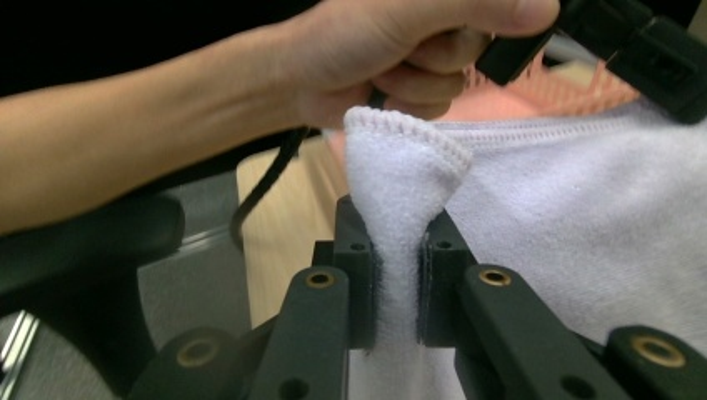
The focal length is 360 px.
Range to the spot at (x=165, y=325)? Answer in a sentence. Measured from the camera, the spot at (x=165, y=325) is 1.255 meters away.
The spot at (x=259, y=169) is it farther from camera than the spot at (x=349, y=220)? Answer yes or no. yes
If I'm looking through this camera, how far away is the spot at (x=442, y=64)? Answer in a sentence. The distance from the camera to the spot at (x=442, y=64) is 0.169 meters.
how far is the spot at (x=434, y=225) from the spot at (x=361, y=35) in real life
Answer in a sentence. The segment joining the spot at (x=361, y=35) and the spot at (x=434, y=225) has a length of 0.100 meters.
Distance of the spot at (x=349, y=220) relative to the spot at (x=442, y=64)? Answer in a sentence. The spot at (x=442, y=64) and the spot at (x=349, y=220) sit about 0.110 meters from each other.
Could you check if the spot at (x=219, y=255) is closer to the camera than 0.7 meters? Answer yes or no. no
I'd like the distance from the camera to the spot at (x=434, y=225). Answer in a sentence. The spot at (x=434, y=225) is at a depth of 0.091 meters.
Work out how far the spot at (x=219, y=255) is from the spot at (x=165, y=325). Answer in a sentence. A straight line from the spot at (x=219, y=255) to the spot at (x=165, y=325) would be 0.324 meters long.
